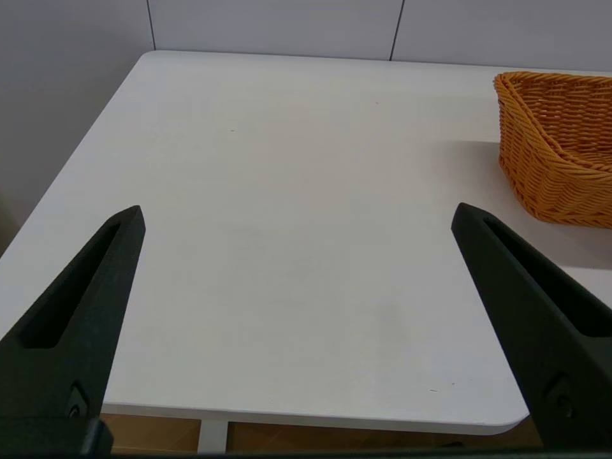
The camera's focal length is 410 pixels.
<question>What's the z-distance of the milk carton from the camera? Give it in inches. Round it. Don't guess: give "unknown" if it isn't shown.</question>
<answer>unknown</answer>
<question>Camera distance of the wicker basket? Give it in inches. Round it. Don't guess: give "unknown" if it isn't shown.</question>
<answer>14 inches</answer>
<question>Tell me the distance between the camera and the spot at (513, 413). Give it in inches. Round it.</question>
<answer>11 inches</answer>
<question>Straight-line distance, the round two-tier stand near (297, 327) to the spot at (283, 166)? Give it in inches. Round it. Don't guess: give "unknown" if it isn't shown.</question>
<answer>unknown</answer>
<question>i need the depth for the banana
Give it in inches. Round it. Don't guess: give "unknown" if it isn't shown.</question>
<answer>unknown</answer>
